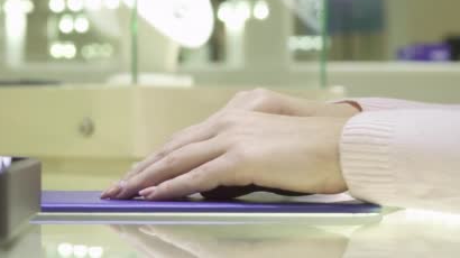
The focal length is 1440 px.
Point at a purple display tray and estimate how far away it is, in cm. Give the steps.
Position in the image: (185, 204)
Endpoints: (40, 201), (377, 208)
Span in pixels = sqrt((377 - 40)**2 + (208 - 201)**2) = 337 px
True span ~ 24.5 cm
Distance = focal length * true span / span in pixels = 1440 * 24.5 / 337 = 104.7 cm
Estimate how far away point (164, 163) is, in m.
1.13
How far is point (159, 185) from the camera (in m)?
1.11
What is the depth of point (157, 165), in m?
1.13
